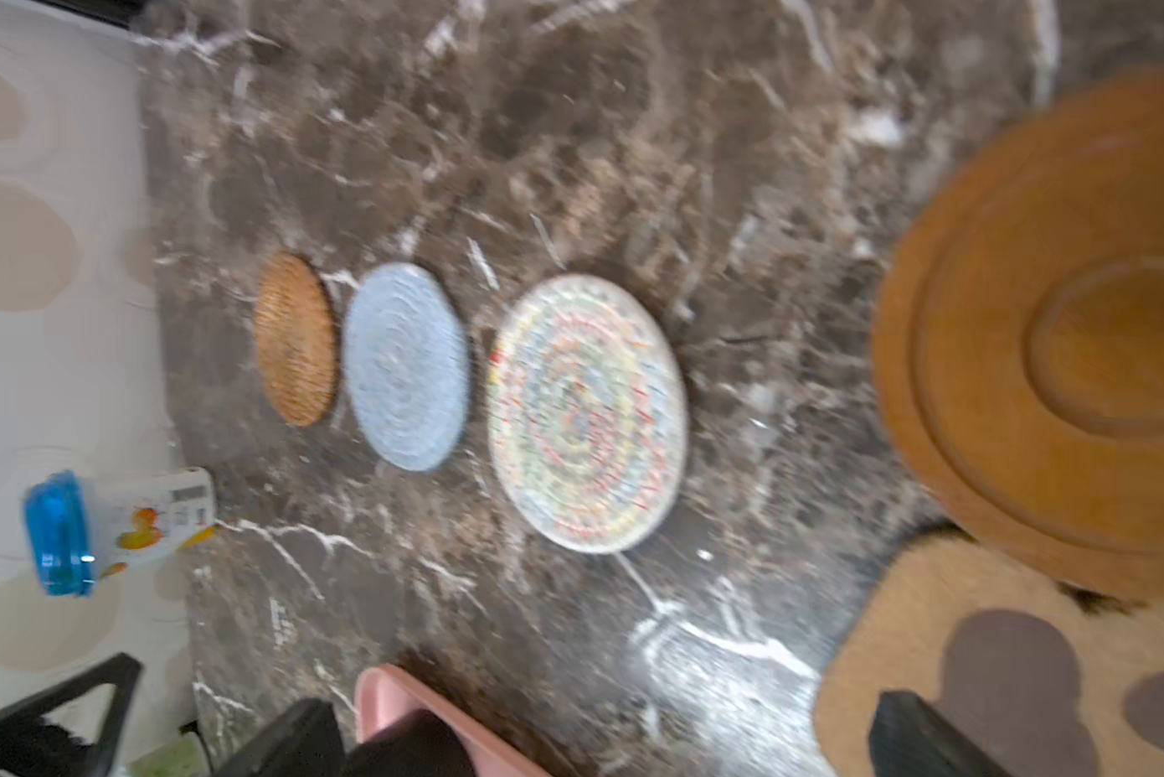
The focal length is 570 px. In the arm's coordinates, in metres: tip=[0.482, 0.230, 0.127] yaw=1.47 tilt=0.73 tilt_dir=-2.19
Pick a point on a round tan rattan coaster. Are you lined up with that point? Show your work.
Round tan rattan coaster: pixel (297, 361)
Spot straight below the gripper: (814, 533)
Error right in the picture: about -0.337 m
Error up in the picture: about 0.041 m
Picture right, in the arm's axes = (cos(yaw), sin(yaw)) = (cos(1.47), sin(1.47)) = (0.101, 0.995)
Picture up, in the arm's axes = (-sin(yaw), cos(yaw)) = (-0.995, 0.101)
Move = error right * picture right + error up * picture up = -0.337 * (0.101, 0.995) + 0.041 * (-0.995, 0.101) = (-0.075, -0.331) m
Target = tip + move = (0.482, 0.230) + (-0.075, -0.331) = (0.407, -0.101) m
Length of the move = sqrt((-0.075)^2 + (-0.331)^2) = 0.339 m
Lined up (within 0.02 m)? 0.339 >= 0.02, so no
